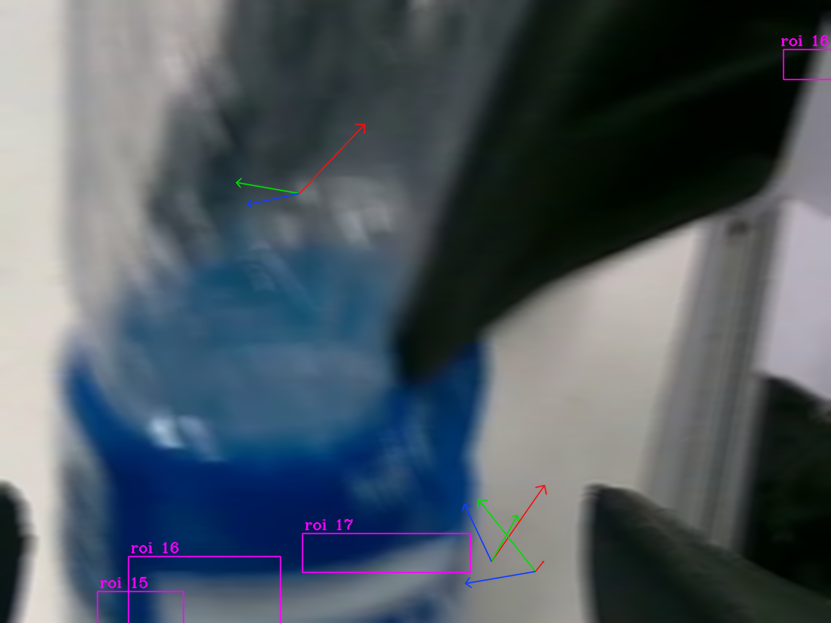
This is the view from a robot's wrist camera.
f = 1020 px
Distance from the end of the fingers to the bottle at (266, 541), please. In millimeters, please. 27
